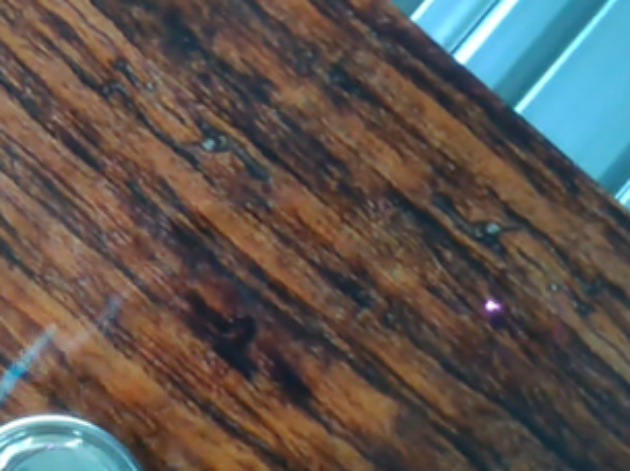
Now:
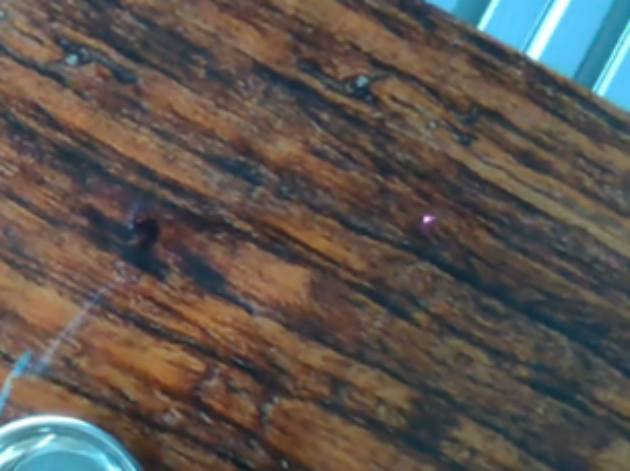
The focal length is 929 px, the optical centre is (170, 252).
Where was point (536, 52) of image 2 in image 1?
out of view
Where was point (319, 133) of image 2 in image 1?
[438, 270]
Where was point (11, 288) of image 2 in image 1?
[98, 354]
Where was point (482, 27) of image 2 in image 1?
[624, 201]
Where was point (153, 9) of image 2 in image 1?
[301, 112]
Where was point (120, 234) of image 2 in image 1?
[218, 326]
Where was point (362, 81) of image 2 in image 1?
[493, 228]
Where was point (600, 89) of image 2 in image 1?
out of view
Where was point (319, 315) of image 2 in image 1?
[398, 449]
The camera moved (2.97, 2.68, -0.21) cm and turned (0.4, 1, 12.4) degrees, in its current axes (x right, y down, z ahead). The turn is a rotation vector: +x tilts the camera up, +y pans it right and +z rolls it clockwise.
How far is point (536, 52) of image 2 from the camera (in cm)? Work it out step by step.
Match in image 1: out of view, so can't triangulate
Depth ~ 28.5 cm
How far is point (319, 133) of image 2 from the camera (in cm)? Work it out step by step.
Match in image 1: (438, 270)
Lens distortion: small
Without the rotation = (438, 270) rotated by (-0.4, -1, -12.4) degrees = (419, 220)
Parallax in x = 419 - 319 = 100 px
Pixels from centre = 419 - 170 = 249 px
Depth = (focal length * move right - pixels from centre * move ahead) / parallax = (929 * 2.97 - 249 * (-0.21)) / 100 = (2759.13 - (-52.29)) / 100 = 2811.42 / 100 = 28.1 cm
